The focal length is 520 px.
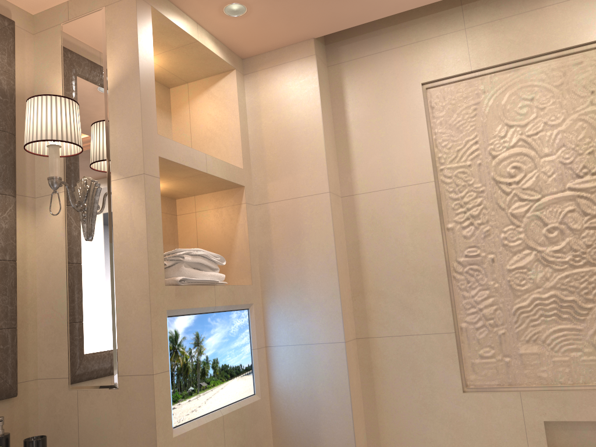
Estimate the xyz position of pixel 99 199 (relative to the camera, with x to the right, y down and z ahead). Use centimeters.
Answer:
(-67, -8, 175)

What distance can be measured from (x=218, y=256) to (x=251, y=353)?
0.45 meters

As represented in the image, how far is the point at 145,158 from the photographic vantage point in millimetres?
1705

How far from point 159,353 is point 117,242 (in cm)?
39

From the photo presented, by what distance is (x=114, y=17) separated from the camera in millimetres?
1814

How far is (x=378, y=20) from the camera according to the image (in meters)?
2.40

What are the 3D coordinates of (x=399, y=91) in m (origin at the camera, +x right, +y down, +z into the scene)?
(0.46, -0.59, 2.32)

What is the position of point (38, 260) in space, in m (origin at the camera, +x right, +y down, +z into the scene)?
(-0.92, 0.13, 1.84)

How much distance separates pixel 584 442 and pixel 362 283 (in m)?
1.02

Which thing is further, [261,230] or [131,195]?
[261,230]

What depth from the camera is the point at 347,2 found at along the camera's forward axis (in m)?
2.09

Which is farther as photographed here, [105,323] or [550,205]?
[550,205]

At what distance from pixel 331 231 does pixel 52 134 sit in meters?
1.14

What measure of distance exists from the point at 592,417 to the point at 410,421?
67cm

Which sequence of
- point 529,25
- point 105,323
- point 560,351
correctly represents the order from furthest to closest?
point 529,25
point 560,351
point 105,323

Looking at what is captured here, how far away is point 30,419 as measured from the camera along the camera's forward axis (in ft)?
5.68

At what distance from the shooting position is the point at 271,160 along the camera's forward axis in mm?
2371

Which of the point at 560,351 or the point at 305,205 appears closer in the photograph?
the point at 560,351

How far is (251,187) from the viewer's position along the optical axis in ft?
7.81

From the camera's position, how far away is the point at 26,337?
1.76 m

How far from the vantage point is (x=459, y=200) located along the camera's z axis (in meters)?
2.19

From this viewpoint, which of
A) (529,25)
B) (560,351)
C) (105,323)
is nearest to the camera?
(105,323)

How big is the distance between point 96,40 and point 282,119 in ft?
2.82
